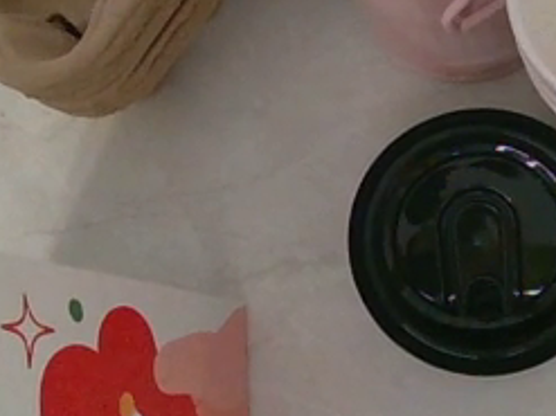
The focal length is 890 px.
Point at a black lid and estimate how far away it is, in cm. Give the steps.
Location: (480, 230)
Edge pixels: (482, 111), (482, 374)
Apparent size = 374 - 111 = 263 px
Physical size ≈ 8.9 cm
Depth = focal length * physical size / apparent size = 890 * 8.9 / 263 = 30.1 cm
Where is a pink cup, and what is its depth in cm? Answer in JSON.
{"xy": [435, 7], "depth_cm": 29.2}
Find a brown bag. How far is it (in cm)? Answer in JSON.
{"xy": [86, 39], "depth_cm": 32.5}
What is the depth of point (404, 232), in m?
0.32
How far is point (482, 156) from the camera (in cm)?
30.9
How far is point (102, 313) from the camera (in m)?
0.26
